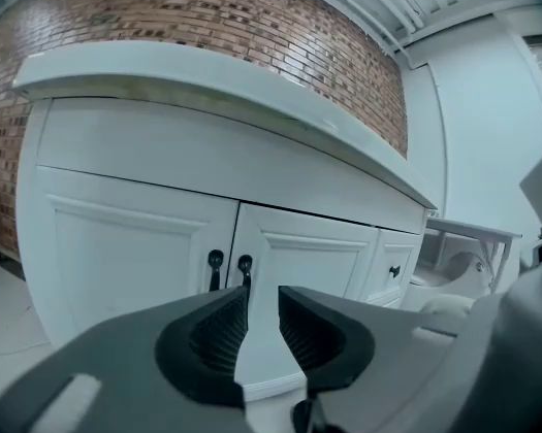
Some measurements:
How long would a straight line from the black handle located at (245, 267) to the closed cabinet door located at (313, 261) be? 11.2cm
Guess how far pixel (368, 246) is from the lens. 28.7cm
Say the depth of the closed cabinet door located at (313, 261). 23.8cm
